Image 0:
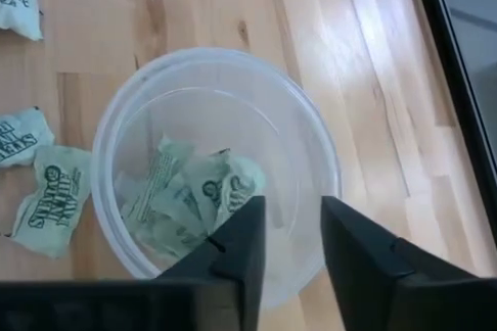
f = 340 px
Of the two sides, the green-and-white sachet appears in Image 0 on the left.
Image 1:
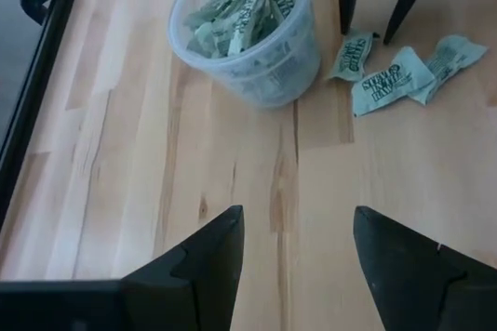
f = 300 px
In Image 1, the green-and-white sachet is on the right.
